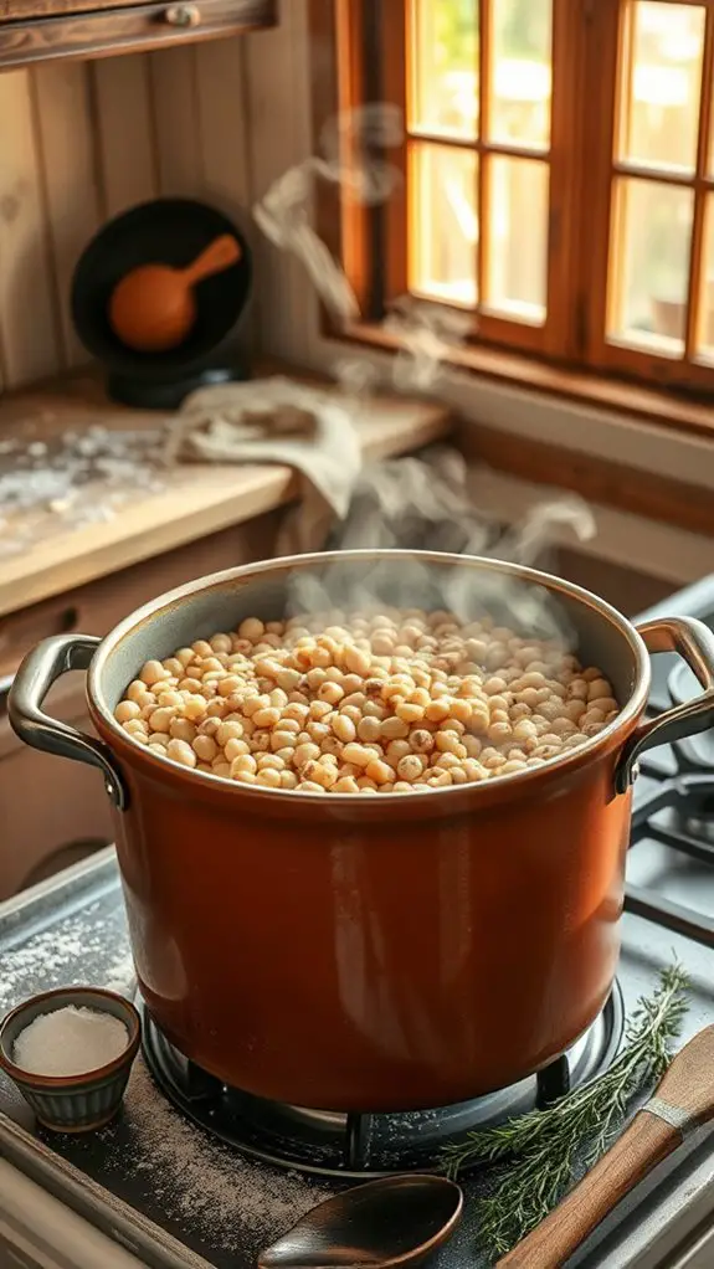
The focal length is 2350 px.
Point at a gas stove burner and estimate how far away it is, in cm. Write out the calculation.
Pixel: (366, 1131)
Edge pixels: (188, 1115), (606, 1065)
Size in the image = sqrt((606 - 188)^2 + (1115 - 1065)^2) = 421 px
True size: about 22.6 cm
Depth = focal length * true size / size in the image = 2350 * 22.6 / 421 = 126.2 cm
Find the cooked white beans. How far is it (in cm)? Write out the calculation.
Pixel: (365, 704)
Edge pixels: (114, 712), (612, 700)
Size in the image = sqrt((612 - 114)^2 + (712 - 700)^2) = 498 px
True size: about 27.2 cm
Depth = focal length * true size / size in the image = 2350 * 27.2 / 498 = 128.4 cm
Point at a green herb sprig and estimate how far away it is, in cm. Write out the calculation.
Pixel: (570, 1125)
Edge pixels: (481, 1238), (687, 977)
Size in the image = sqrt((687 - 481)^2 + (1238 - 977)^2) = 333 px
True size: about 17.4 cm
Depth = focal length * true size / size in the image = 2350 * 17.4 / 333 = 122.8 cm
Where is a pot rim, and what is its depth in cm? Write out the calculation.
Pixel: (347, 556)
Edge pixels: (92, 671), (647, 671)
Size in the image = 647 - 92 = 555 px
True size: about 29.8 cm
Depth = focal length * true size / size in the image = 2350 * 29.8 / 555 = 126.2 cm
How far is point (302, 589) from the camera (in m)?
1.380
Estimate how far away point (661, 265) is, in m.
2.192
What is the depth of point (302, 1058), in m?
1.195
